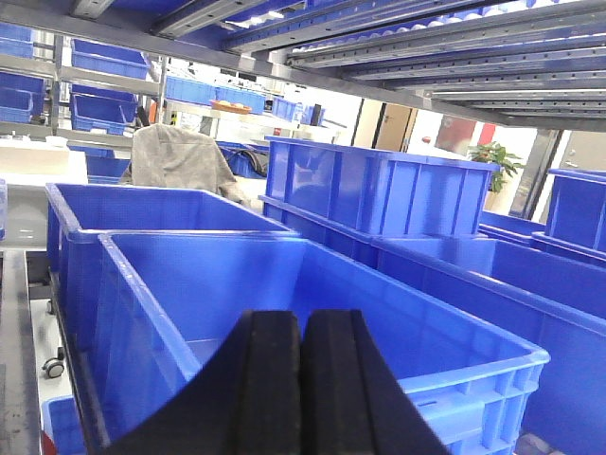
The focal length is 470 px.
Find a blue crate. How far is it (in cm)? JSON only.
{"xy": [382, 193], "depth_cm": 84.0}
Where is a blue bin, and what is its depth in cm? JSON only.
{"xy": [434, 334], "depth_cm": 48.0}
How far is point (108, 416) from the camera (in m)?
0.451
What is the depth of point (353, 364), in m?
0.093
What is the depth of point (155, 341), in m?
0.335
